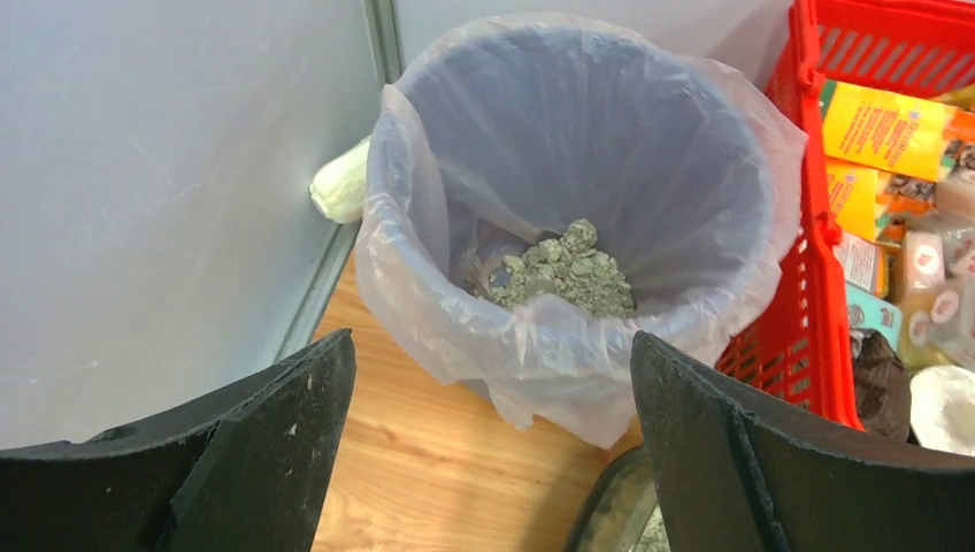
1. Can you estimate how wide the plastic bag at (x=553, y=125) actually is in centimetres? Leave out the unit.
23.9
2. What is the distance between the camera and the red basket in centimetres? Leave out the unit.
48.2
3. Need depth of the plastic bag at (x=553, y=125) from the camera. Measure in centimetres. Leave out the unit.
41.1
